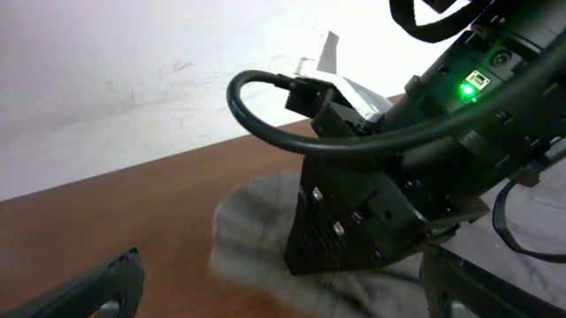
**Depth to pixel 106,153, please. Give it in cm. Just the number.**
59

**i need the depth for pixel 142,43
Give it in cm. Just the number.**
51

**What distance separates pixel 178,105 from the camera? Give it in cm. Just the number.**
58

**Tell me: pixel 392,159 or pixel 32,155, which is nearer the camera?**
pixel 392,159

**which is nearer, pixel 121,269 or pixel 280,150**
pixel 121,269

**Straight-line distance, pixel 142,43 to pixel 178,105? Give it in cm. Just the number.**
13

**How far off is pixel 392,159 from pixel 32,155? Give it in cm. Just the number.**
70

